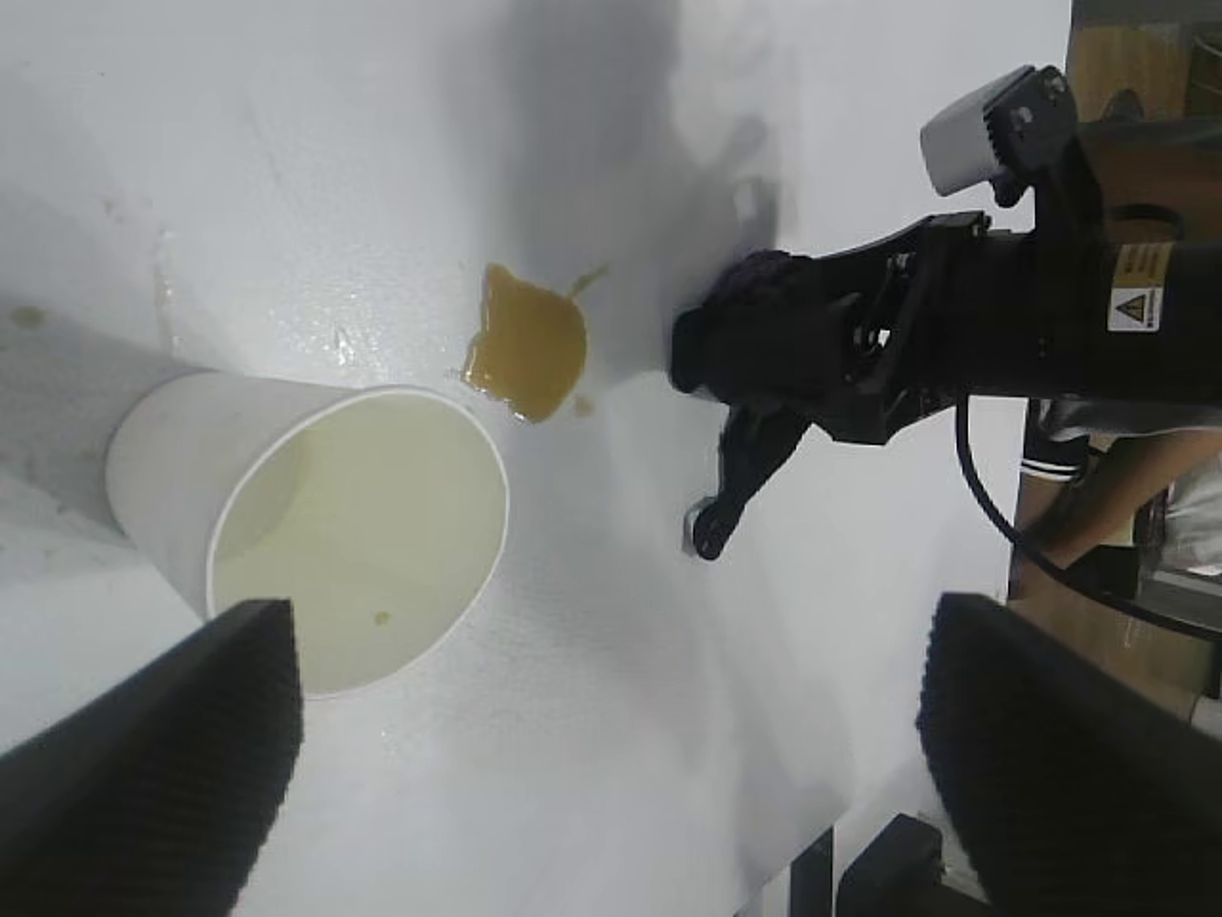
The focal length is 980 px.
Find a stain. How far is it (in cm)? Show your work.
Position in the image: (527, 348)
Edges: (500, 397), (547, 291)
Span in the image = sqrt((547 - 500)^2 + (397 - 291)^2) = 116 px
Real span ≈ 4.0 cm
Depth = focal length * real span / span in the image = 980 * 4.0 / 116 = 33.8 cm
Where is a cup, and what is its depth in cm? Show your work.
Position in the image: (350, 505)
Edges: (162, 386), (464, 610)
Span in the image = sqrt((464 - 162)^2 + (610 - 386)^2) = 376 px
Real span ≈ 9.0 cm
Depth = focal length * real span / span in the image = 980 * 9.0 / 376 = 23.5 cm
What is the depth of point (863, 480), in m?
0.53
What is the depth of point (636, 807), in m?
0.43
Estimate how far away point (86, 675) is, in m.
0.24
